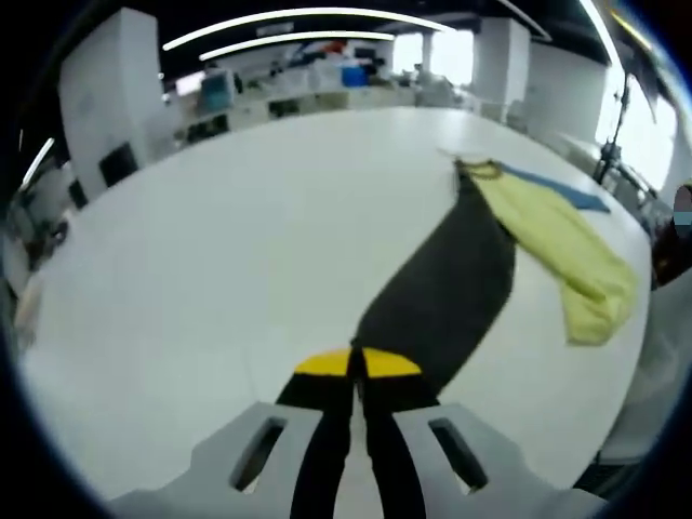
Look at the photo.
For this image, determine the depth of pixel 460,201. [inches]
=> roughly 12.4 in
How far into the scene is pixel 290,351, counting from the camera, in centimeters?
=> roughly 17.2 cm
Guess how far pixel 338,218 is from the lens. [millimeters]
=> roughly 294 mm
